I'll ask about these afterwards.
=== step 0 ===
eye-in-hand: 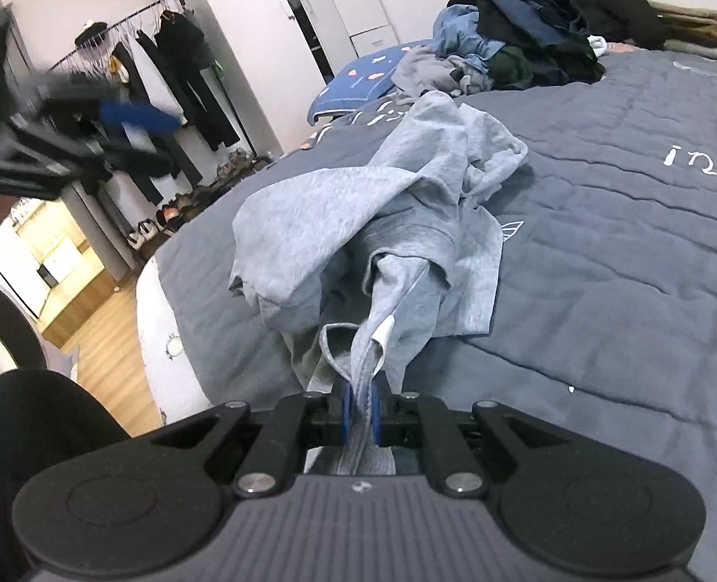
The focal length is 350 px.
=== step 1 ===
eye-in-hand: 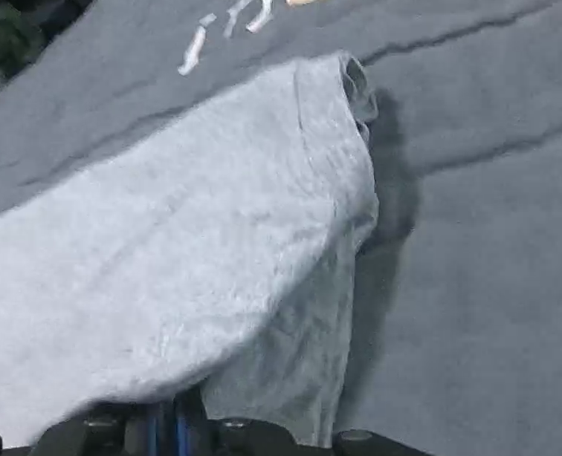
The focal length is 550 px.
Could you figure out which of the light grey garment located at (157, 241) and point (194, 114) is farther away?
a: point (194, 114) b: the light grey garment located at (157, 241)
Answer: a
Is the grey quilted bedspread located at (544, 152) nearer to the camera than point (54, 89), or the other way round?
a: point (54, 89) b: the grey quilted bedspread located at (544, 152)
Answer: b
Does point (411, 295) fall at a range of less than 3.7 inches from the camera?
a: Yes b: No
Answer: b
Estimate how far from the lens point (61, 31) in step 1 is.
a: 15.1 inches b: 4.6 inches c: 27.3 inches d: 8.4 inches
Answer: c
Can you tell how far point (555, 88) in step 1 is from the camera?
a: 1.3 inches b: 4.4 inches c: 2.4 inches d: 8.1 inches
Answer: d
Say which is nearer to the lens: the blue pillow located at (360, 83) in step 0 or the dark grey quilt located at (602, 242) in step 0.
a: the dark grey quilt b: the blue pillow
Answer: a
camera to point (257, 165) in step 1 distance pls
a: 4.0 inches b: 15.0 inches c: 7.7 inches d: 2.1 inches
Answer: c
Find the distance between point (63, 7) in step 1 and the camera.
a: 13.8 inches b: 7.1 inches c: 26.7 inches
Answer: c
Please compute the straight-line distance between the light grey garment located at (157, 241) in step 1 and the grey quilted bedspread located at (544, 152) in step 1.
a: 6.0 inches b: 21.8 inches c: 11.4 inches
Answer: a
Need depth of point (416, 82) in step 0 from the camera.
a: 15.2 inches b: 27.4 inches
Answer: b
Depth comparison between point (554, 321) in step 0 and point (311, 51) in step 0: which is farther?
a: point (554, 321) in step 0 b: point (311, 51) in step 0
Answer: b
